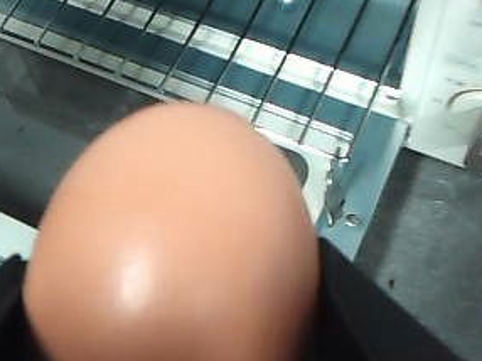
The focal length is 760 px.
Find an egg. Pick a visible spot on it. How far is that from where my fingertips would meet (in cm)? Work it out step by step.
Where the fingertips would meet: pixel (171, 271), depth ≈ 12.3 cm
Egg: pixel (172, 275), depth ≈ 9.3 cm
Ahead = object depth − fingertip depth = 9.3 − 12.3 = -3.0 cm
Right of the fingertips ≈ 0.0 cm
Down from the fingertips ≈ -0.7 cm
Distance = √(ahead² + right² + down²) = √((-3.0)² + 0.0² + (-0.7)²) = 3.1 cm
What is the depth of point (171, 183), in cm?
9.9
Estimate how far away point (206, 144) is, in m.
0.104
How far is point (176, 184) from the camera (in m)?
0.099
